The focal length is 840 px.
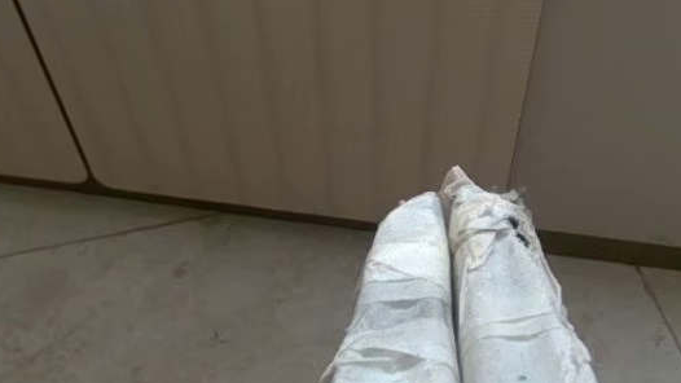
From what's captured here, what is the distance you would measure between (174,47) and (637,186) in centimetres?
43.8

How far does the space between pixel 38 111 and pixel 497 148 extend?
0.440 meters

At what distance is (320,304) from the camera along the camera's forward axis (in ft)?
2.800

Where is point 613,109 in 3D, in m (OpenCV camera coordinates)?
(0.232, -0.069, 0.703)

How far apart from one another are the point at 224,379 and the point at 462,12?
0.414m

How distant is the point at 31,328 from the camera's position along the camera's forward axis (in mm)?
851

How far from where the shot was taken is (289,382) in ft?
2.613

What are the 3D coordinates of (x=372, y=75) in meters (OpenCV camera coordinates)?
(0.027, -0.095, 0.704)

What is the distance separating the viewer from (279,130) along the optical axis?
78.5cm

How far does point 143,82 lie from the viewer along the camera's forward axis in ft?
2.504

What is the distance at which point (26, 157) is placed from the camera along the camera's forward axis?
0.886m

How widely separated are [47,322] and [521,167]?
501 mm

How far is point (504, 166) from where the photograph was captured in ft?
2.481

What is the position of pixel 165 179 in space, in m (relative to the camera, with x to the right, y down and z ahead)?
(-0.182, -0.011, 0.878)

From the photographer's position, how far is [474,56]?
0.666m

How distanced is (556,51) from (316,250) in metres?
0.352

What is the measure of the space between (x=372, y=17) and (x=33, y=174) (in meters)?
0.451

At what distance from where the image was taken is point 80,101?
2.631 feet
